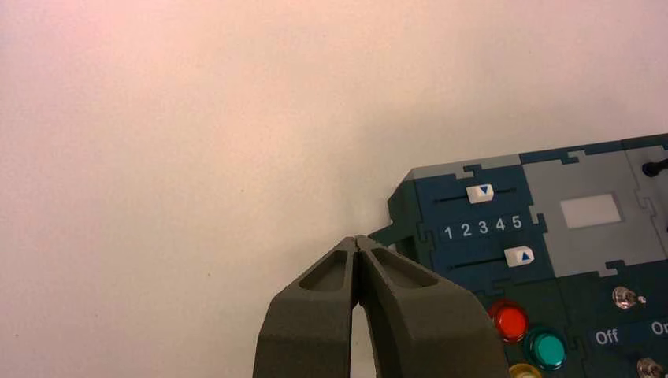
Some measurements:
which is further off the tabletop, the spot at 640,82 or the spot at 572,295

the spot at 572,295

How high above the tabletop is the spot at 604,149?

8.5 centimeters

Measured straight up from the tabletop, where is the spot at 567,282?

8.6 centimeters

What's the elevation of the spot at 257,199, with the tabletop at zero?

0.0 centimeters

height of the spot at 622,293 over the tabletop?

8.7 centimeters

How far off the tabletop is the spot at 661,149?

8.6 centimeters

